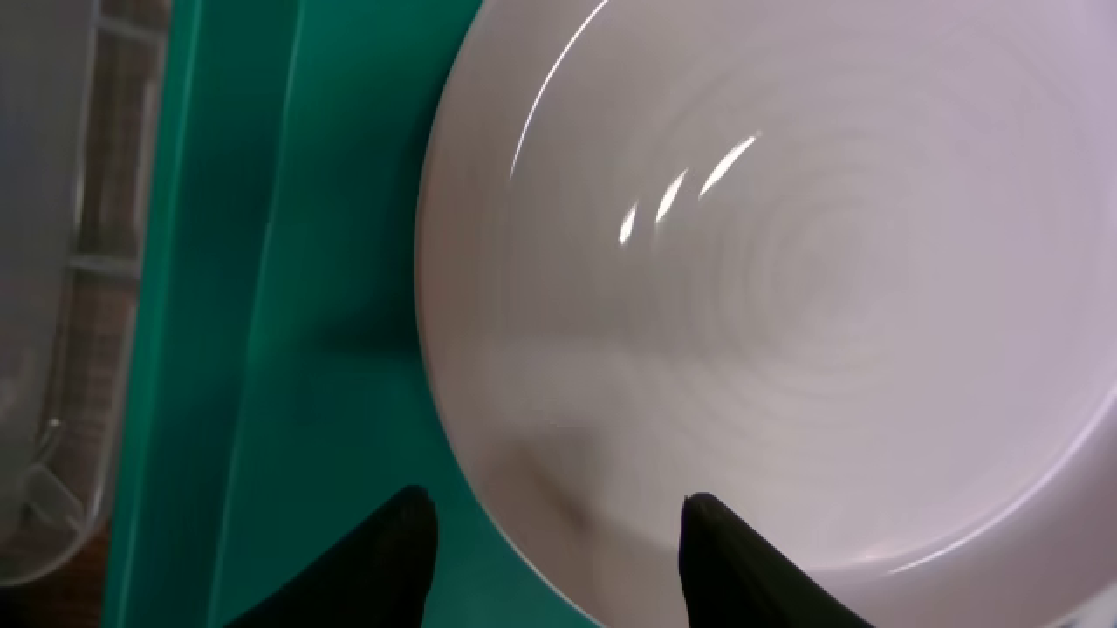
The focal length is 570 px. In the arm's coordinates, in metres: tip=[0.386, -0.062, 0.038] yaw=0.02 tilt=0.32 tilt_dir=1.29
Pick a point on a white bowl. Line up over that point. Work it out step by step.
White bowl: at (770, 217)
Going straight down, the gripper lands at: (541, 443)
Error right in the image ~ 0.051 m
Error up in the image ~ 0.051 m
Image right, in the arm's axes = (cos(yaw), sin(yaw)) = (cos(0.02), sin(0.02)) = (1.000, 0.020)
Image up, in the arm's axes = (-sin(yaw), cos(yaw)) = (-0.020, 1.000)
Move = error right * image right + error up * image up = 0.051 * (1.000, 0.020) + 0.051 * (-0.020, 1.000) = (0.050, 0.052) m
Target = tip + move = (0.386, -0.062) + (0.050, 0.052) = (0.436, -0.010) m
Distance to move = sqrt(0.050**2 + 0.052**2) = 0.072 m
Lined up already (within 0.02 m)? 0.072 >= 0.02, so no
